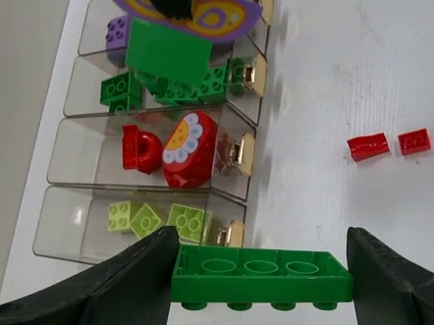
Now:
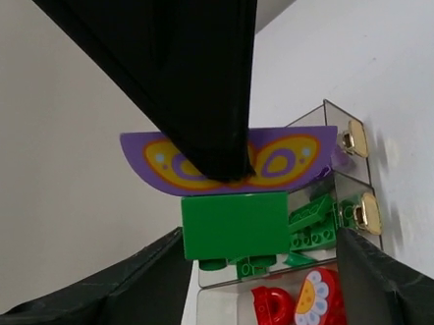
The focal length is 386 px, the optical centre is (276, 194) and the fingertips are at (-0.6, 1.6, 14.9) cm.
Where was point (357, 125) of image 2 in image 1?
out of view
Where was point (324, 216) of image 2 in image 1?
[217, 68]
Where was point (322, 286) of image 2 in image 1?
[197, 127]
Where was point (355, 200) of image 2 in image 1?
[248, 60]
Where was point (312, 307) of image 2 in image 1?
[183, 145]
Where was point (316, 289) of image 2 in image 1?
[190, 129]
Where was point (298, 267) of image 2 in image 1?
[176, 107]
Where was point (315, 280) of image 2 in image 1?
[191, 121]
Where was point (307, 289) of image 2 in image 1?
[182, 129]
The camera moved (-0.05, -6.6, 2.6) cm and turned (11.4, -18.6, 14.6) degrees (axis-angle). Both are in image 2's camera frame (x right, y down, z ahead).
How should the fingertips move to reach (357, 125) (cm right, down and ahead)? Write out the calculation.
Match in image 1: out of view, so can't triangulate
Estimated depth ≈ 38.6 cm
Right of the camera = (x - centre x) · depth / focal length = (357 - 276) · 38.6 / 386 = 8.1 cm
Down from the camera = (y - centre y) · depth / focal length = (125 - 194) · 38.6 / 386 = -6.9 cm
From the fingertips = (right, down, depth) - fingertips = (8.1, -6.9, 38.6) - (-0.6, 1.6, 14.9) = (8.7, -8.5, 23.7) cm
Would closing now pinch that exact spot? no
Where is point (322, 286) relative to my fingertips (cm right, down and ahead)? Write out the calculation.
Match in image 1: (197, 127)
Lens distortion: small
Without the rotation = (197, 127) rotated by (-11.4, 18.6, -14.6) degrees = (319, 210)
Disparity in y = 210 - 286 = -76 px
Pixels from centre = 210 - 194 = 16 px
Depth = (focal length · move down - pixels from centre · move ahead) / disparity = (386 · (-6.6) - 16 · 2.6) / (-76) = (-2547.6 - 41.6) / (-76) = -2589.2 / (-76) = 34.1 cm
Right of the camera = (x - centre x) · depth / focal length = (322 - 276) · 34.1 / 386 = 4.1 cm
Down from the camera = (y - centre y) · depth / focal length = (286 - 194) · 34.1 / 386 = 8.1 cm
From the fingertips = (right, down, depth) - fingertips = (4.1, 8.1, 34.1) - (-0.6, 1.6, 14.9) = (4.7, 6.5, 19.2) cm
Would closing now pinch that exact spot? no
